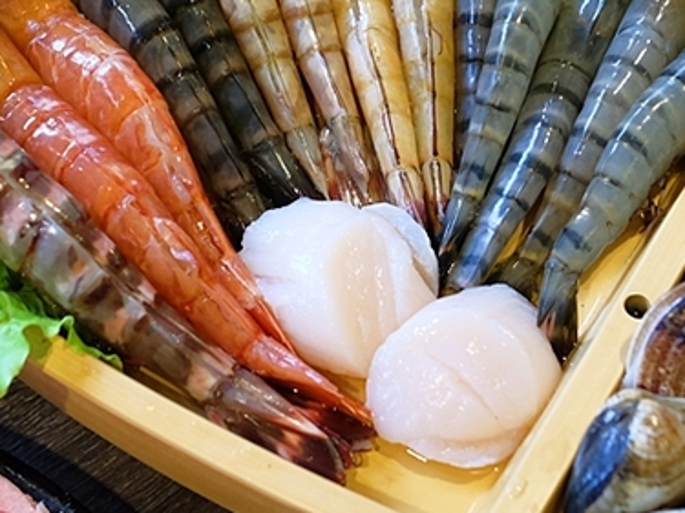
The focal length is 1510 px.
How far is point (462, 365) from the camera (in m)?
0.369
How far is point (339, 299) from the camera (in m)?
0.382
